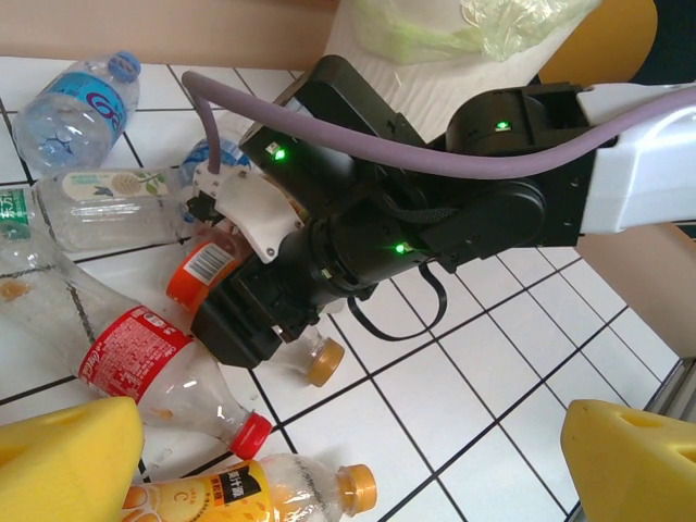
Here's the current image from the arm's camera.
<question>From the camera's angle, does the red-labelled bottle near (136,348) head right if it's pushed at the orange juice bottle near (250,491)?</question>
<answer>yes</answer>
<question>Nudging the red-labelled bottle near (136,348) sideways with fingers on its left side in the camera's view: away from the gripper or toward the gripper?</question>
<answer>toward the gripper</answer>
